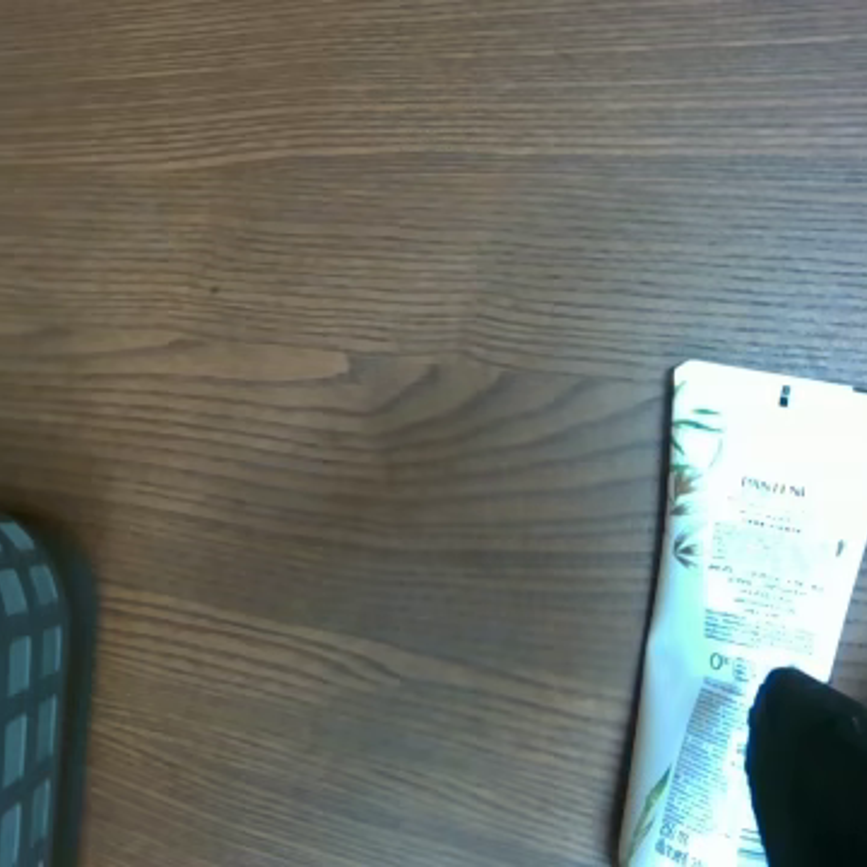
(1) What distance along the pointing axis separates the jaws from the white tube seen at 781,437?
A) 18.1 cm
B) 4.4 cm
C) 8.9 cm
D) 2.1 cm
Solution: A
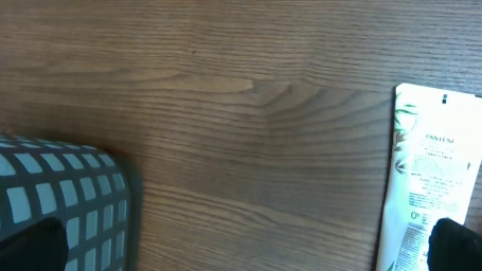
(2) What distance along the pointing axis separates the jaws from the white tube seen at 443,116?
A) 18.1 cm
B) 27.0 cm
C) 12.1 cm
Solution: A
